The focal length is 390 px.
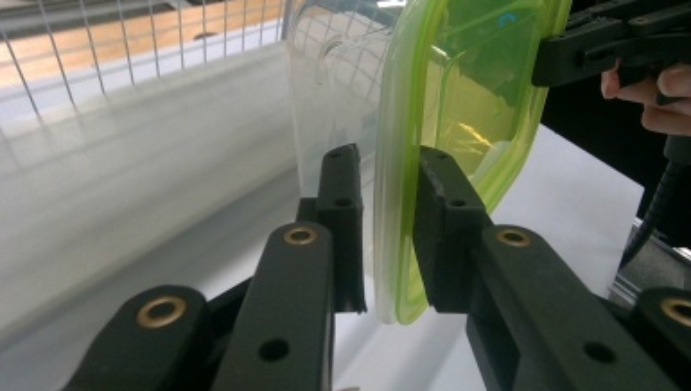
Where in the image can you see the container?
(446, 90)

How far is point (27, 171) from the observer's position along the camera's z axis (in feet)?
0.903

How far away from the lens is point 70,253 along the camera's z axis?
0.812 feet

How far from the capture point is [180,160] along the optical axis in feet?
1.029

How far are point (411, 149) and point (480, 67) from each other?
10.1 cm

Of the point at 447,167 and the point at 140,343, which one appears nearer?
the point at 140,343

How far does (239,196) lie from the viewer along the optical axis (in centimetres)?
31.5

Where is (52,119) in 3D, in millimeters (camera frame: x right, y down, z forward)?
(-228, -60, 309)

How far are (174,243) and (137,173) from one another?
6.3cm

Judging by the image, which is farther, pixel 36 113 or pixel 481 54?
pixel 36 113

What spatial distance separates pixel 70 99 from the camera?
32.6 cm

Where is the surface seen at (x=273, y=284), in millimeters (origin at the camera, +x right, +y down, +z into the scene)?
(-11, 14, 63)

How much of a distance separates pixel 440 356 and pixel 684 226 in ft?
5.561

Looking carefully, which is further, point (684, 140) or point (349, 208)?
point (684, 140)

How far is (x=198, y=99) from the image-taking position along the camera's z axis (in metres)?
0.364

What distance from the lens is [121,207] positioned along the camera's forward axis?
27.6cm

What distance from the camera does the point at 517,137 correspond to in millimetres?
210

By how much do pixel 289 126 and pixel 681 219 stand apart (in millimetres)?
1714
